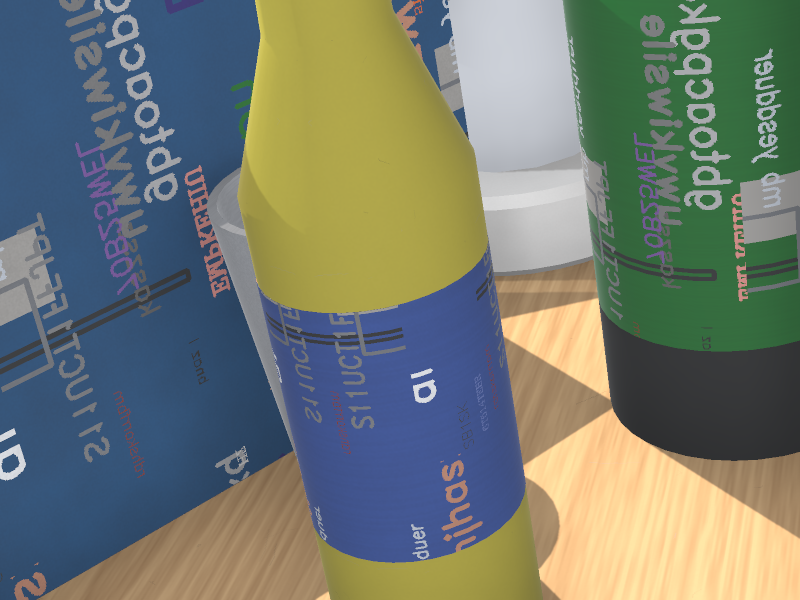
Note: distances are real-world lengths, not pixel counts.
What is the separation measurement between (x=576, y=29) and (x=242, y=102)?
4.16 inches

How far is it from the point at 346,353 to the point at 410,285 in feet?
0.08

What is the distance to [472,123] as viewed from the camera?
24.88 inches

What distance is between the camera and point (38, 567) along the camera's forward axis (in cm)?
49.1

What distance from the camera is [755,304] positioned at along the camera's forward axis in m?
0.47

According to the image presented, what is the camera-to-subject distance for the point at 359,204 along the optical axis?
369 mm

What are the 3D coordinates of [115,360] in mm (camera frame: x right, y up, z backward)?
(-87, -19, -489)

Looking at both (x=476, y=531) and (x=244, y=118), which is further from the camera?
(x=244, y=118)

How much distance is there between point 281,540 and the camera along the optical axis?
50.2 cm

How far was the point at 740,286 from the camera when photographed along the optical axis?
47.0 cm

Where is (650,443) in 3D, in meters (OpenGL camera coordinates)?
(0.081, -0.046, -0.515)

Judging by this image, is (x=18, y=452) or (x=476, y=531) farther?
(x=18, y=452)

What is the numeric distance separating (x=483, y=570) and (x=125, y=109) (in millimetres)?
170

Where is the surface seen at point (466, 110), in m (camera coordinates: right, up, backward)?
(0.026, 0.075, -0.630)

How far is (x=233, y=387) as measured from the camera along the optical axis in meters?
0.52

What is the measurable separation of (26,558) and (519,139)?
25.8 centimetres

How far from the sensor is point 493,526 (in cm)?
42.0

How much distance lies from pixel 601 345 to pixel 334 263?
8.65 inches

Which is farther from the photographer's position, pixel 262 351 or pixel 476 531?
pixel 262 351

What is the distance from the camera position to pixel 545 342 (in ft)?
1.91
